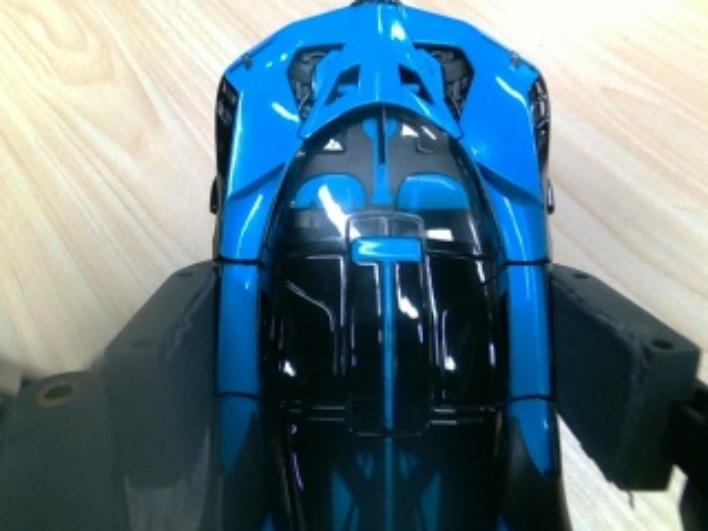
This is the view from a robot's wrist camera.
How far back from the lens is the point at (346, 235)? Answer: Looking through the camera, the point at (346, 235) is about 7.9 cm away.
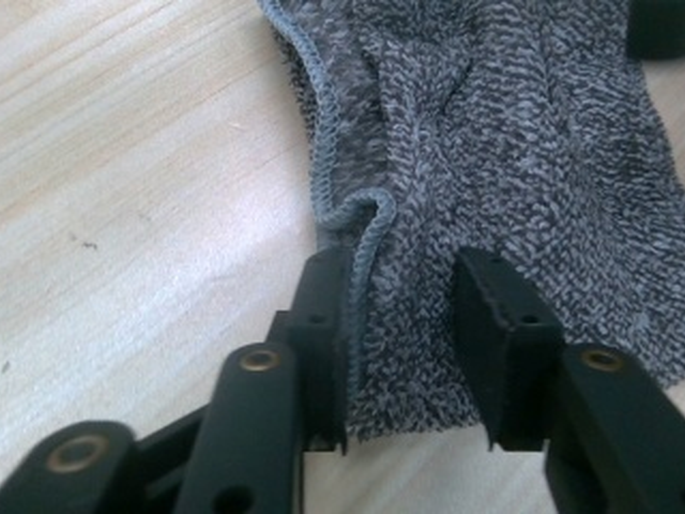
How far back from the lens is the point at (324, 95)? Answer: Looking through the camera, the point at (324, 95) is about 9.8 cm away.
